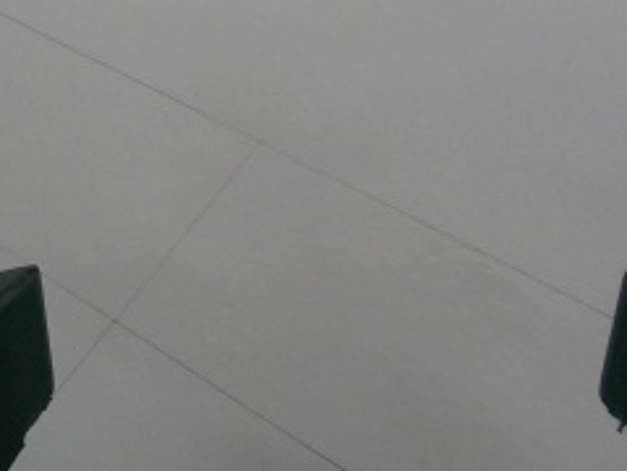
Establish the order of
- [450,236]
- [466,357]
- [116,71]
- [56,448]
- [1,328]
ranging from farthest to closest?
[116,71], [450,236], [466,357], [56,448], [1,328]

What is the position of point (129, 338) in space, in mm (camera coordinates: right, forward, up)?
(-64, 191, -36)

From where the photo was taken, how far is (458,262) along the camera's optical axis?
21.2 centimetres

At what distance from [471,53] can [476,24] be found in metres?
0.019

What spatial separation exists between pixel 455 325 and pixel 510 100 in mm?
109

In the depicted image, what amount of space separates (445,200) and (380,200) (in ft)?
0.083

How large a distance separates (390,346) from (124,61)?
0.563ft

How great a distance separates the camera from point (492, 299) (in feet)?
0.677

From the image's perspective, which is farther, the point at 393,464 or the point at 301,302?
the point at 301,302

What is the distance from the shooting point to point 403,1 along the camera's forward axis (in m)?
0.281

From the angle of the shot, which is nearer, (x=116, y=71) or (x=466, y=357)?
(x=466, y=357)

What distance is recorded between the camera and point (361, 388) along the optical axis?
7.39 inches

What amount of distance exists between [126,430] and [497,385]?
12.2 centimetres

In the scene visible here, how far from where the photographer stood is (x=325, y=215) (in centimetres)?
21.9

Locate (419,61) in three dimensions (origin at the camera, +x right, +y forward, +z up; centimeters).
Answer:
(4.7, 26.2, 7.8)

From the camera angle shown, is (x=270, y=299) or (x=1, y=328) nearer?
(x=1, y=328)

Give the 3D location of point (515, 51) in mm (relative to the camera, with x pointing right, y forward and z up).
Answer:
(91, 268, 83)

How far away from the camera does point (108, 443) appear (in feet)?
0.570

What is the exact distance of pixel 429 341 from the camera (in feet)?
0.647

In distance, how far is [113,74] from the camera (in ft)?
0.817

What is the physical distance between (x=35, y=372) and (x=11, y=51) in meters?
0.222

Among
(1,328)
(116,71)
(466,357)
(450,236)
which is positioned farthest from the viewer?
(116,71)

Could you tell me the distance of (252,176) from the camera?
22.6cm
